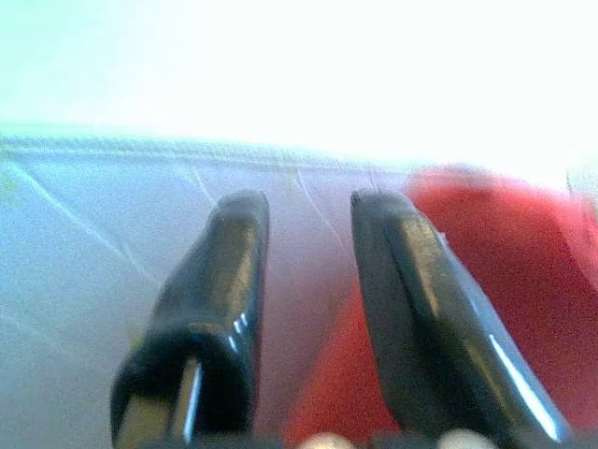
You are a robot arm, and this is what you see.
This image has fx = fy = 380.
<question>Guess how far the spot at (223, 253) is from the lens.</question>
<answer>The camera is 6.1 cm from the spot at (223, 253).</answer>
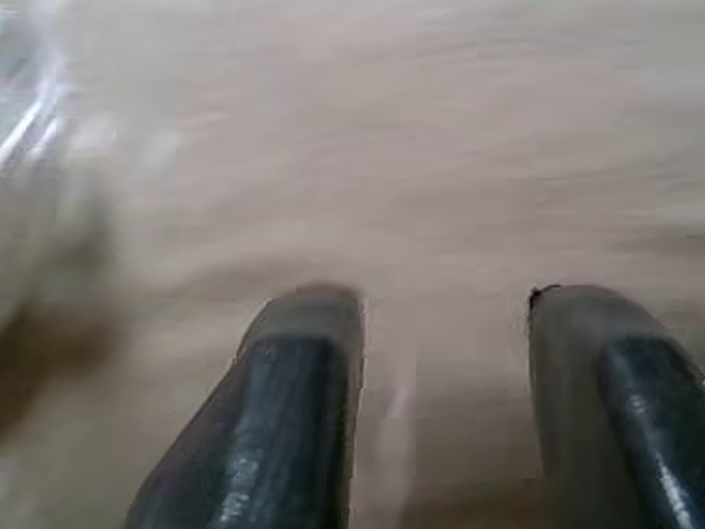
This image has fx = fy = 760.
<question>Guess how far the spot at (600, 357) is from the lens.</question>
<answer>The camera is 6.9 cm from the spot at (600, 357).</answer>
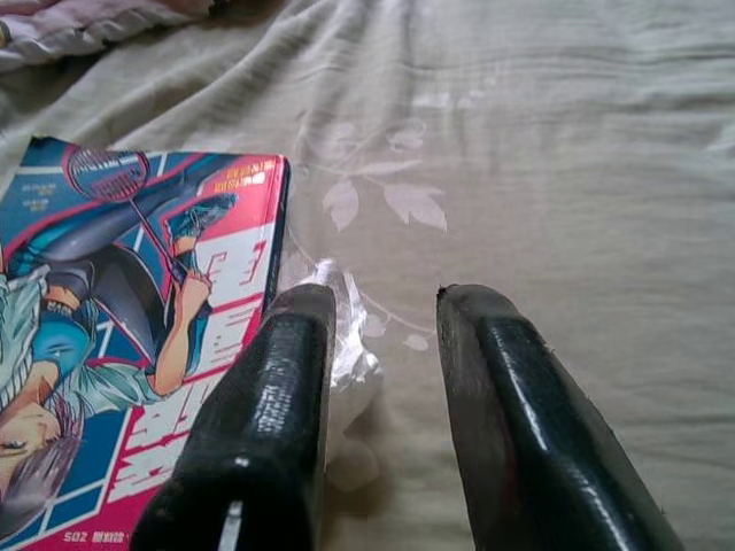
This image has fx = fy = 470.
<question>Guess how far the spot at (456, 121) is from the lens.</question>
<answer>The camera is 30.8 cm from the spot at (456, 121).</answer>
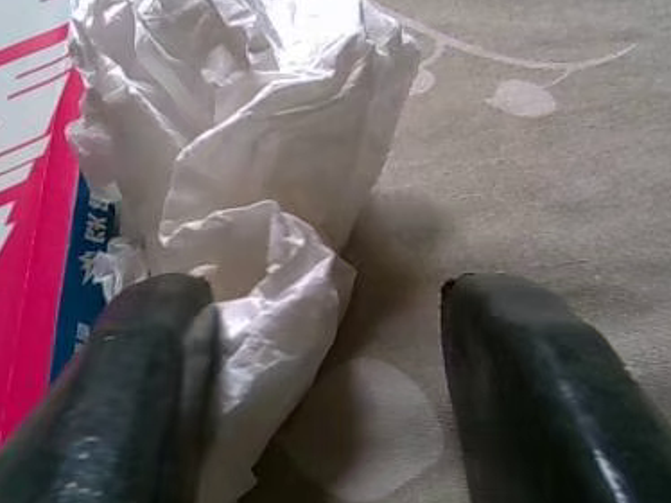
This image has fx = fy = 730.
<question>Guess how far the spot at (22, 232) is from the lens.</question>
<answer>The camera is 11.5 cm from the spot at (22, 232).</answer>
